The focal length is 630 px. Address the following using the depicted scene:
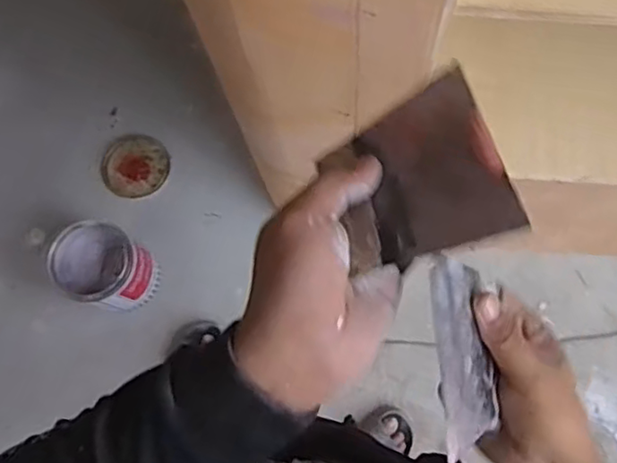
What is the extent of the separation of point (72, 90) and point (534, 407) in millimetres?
1376

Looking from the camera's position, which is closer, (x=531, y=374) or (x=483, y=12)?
(x=531, y=374)

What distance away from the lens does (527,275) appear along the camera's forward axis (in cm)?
127.8

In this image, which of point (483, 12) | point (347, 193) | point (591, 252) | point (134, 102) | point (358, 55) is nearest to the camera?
point (347, 193)

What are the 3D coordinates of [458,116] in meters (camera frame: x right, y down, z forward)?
(0.078, -0.059, 0.317)

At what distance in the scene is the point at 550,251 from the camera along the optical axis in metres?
1.26

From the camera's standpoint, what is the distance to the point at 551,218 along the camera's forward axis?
1221 mm

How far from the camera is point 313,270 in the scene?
29.8 centimetres

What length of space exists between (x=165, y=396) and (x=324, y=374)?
0.08 meters

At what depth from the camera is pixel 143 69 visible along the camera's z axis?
1.51 meters

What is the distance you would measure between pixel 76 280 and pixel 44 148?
38.7 cm

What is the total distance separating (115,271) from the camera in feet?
4.29

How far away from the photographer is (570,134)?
2.913 feet

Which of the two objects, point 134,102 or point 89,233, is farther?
point 134,102

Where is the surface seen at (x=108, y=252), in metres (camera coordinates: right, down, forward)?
(-0.398, 0.040, 1.296)

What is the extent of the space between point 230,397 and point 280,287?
0.192ft

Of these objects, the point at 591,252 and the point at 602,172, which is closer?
the point at 602,172

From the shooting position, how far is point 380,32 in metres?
0.56

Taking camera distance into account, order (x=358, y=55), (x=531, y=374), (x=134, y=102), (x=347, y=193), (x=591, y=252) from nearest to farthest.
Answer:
1. (x=347, y=193)
2. (x=531, y=374)
3. (x=358, y=55)
4. (x=591, y=252)
5. (x=134, y=102)

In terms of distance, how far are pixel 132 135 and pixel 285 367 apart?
1268 millimetres

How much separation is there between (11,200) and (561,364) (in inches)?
53.83

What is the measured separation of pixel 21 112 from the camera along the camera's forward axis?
1.46 m

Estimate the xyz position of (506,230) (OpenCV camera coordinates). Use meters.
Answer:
(0.092, 0.000, 0.285)
